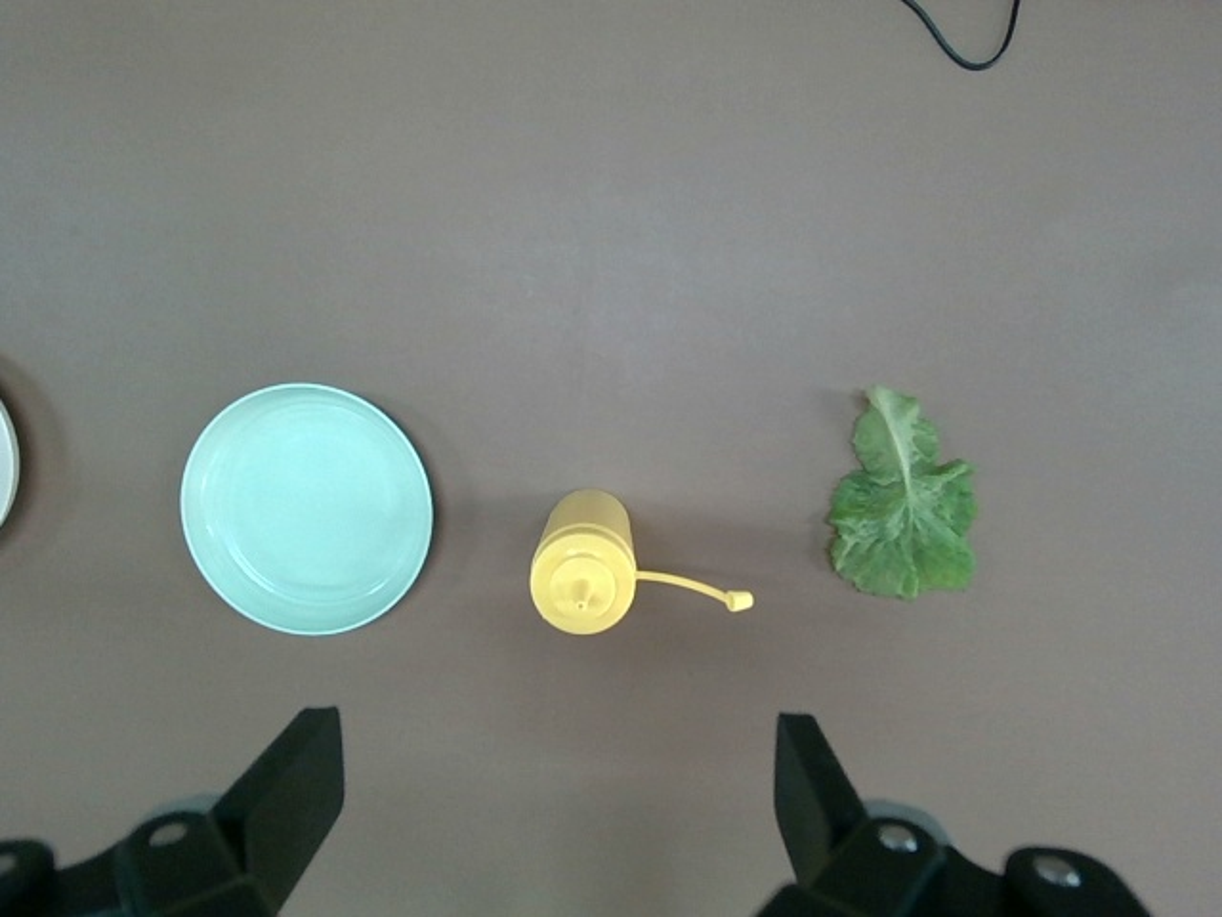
- To put a marker next to the green lettuce leaf on the side nearest the yellow squeeze bottle seen at (581, 562), should it go on the left or right of the green lettuce leaf in the photo?
= left
- If the yellow squeeze bottle seen at (581, 562) and the green lettuce leaf swapped places, which one would move leftward in the picture, the green lettuce leaf or the yellow squeeze bottle seen at (581, 562)?
= the green lettuce leaf
